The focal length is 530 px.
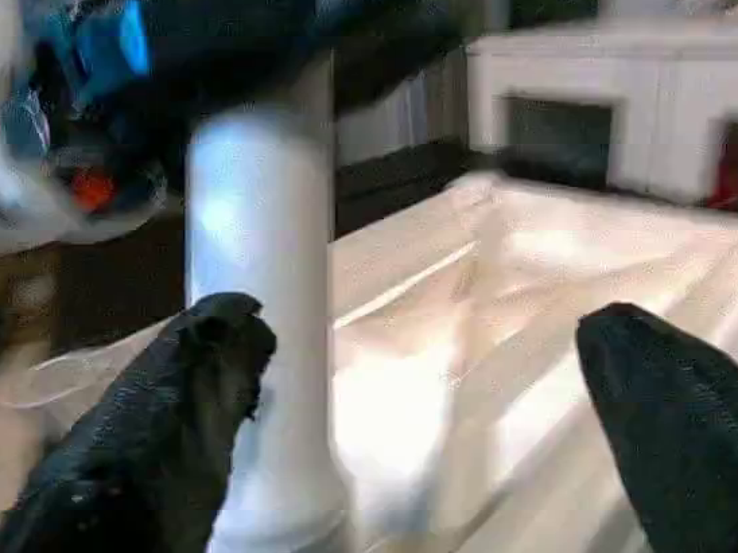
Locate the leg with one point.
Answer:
[263,300]

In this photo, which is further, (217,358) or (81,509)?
(217,358)

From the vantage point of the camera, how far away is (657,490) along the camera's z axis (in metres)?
0.076

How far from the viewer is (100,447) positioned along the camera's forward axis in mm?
61

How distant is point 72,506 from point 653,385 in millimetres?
75

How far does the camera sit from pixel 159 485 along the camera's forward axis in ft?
0.209

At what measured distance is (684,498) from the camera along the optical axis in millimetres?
70

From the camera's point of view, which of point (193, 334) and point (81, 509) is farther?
point (193, 334)

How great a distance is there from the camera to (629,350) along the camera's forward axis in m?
0.083

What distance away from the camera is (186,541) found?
6.9 centimetres

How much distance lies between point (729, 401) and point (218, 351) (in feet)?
0.233

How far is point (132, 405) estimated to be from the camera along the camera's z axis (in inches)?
2.65

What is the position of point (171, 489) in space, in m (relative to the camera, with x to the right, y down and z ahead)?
(-0.024, 0.026, 0.066)

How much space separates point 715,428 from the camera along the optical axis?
0.064m

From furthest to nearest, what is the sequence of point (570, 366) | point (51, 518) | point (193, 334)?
point (570, 366) > point (193, 334) > point (51, 518)

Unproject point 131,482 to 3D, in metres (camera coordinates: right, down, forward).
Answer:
(-0.026, 0.023, 0.059)
